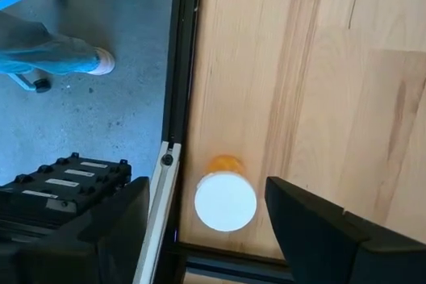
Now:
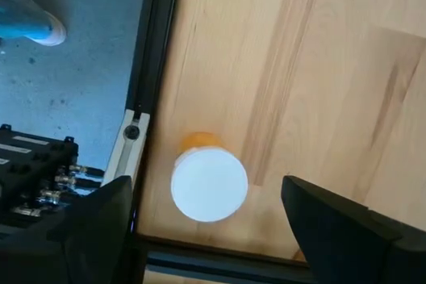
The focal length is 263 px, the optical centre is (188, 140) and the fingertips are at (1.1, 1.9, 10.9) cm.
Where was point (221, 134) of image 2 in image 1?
[241, 155]
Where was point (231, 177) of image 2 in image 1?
[241, 195]
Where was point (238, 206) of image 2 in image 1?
[251, 217]
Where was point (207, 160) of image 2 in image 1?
[221, 182]
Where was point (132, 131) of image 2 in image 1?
[167, 158]
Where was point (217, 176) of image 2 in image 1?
[230, 194]
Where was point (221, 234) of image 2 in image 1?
[250, 242]
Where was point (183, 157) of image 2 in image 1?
[203, 180]
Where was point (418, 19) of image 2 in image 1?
[420, 38]
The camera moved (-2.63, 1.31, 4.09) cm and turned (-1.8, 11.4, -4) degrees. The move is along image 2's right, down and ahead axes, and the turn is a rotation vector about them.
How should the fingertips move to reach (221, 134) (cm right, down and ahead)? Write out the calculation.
Same point in image 1: (241, 155)
Lens distortion: small
Without the rotation = (241, 155) rotated by (1.8, -11.4, 4) degrees = (187, 148)
Shift in x = 187 - 221 = -34 px
Pixels from centre = 187 - 188 = -1 px
Depth = (focal length * move right - pixels from centre * move ahead) / shift = (263 * (-2.63) - (-1) * 4.09) / (-34) = (-691.69 - (-4.09)) / (-34) = -687.6 / (-34) = 20.2 cm
Right of the camera = (x - centre x) * depth / focal length = (221 - 188) * 20.2 / 263 = 2.5 cm
Down from the camera = (y - centre y) * depth / focal length = (134 - 140) * 20.2 / 263 = -0.5 cm
From the fingertips = (right, down, depth) - fingertips = (2.5, -0.5, 20.2) - (1.1, 1.9, 10.9) = (1.4, -2.4, 9.3) cm
Between the fingers? no
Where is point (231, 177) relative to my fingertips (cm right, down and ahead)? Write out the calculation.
Same point in image 1: (241, 195)
Lens distortion: small
Without the rotation = (241, 195) rotated by (1.8, -11.4, 4) degrees = (184, 187)
Shift in x = 184 - 231 = -47 px
Pixels from centre = 184 - 188 = -4 px
Depth = (focal length * move right - pixels from centre * move ahead) / shift = (263 * (-2.63) - (-4) * 4.09) / (-47) = (-691.69 - (-16.36)) / (-47) = -675.33 / (-47) = 14.4 cm
Right of the camera = (x - centre x) * depth / focal length = (231 - 188) * 14.4 / 263 = 2.4 cm
Down from the camera = (y - centre y) * depth / focal length = (177 - 140) * 14.4 / 263 = 2.0 cm
From the fingertips = (right, down, depth) - fingertips = (2.4, 2.0, 14.4) - (1.1, 1.9, 10.9) = (1.3, 0.1, 3.5) cm
Between the fingers? no
